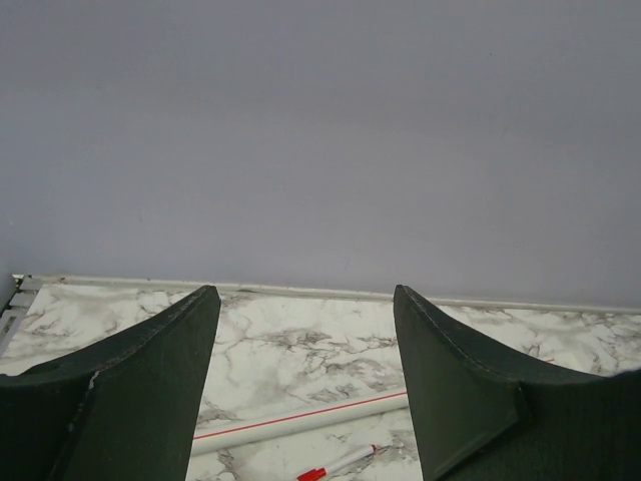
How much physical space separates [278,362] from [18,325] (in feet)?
1.193

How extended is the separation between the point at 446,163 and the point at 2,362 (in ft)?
2.026

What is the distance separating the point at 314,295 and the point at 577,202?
41.2cm

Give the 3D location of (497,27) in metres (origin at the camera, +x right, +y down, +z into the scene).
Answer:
(0.168, -0.211, 0.377)

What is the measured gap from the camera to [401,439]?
0.507 metres

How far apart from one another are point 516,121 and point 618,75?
0.353ft

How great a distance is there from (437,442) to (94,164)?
506mm

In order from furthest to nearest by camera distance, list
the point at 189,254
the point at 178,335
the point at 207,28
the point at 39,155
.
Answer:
the point at 189,254 > the point at 39,155 > the point at 207,28 > the point at 178,335

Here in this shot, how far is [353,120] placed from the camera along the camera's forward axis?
1.454 feet

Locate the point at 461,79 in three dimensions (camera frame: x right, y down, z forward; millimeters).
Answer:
(146, -176, 414)

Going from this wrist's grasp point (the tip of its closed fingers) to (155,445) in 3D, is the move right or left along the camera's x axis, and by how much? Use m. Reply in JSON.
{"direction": "left", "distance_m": 0.033}

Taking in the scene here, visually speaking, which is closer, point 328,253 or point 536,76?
point 536,76

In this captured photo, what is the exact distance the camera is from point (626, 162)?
50.4 centimetres

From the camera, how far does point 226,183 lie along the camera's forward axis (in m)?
0.500

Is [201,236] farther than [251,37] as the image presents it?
Yes

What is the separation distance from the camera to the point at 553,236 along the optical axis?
1.956 ft

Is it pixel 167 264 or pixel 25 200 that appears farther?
pixel 167 264

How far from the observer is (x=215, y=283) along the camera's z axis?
0.640 metres

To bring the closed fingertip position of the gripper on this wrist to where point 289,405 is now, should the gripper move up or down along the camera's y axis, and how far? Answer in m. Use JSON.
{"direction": "down", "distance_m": 0.192}

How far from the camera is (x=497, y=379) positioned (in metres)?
0.064

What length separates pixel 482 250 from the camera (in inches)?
24.01

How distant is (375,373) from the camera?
0.567 metres

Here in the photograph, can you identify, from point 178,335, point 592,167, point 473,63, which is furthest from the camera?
point 592,167

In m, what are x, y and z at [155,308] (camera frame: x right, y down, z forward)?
(-0.253, 0.094, 0.587)

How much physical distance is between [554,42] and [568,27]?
0.016 m

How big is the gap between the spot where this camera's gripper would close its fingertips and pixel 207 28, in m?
0.328

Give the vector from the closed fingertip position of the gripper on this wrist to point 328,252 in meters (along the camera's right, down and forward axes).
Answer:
(0.013, -0.009, 0.450)
